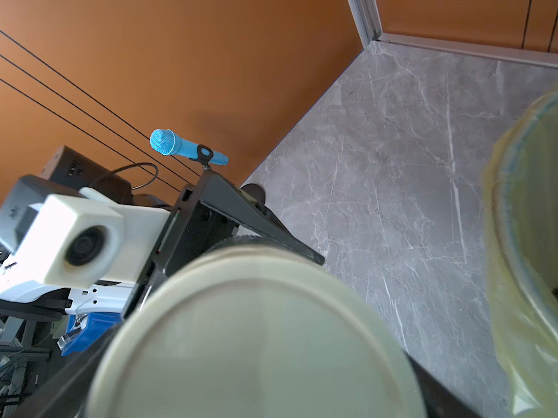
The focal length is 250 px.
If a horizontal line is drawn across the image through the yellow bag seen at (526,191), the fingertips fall below it.
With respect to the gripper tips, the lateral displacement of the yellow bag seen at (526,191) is 20 centimeters to the right.
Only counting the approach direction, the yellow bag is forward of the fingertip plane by 10 centimeters.
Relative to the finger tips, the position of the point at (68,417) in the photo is lower.
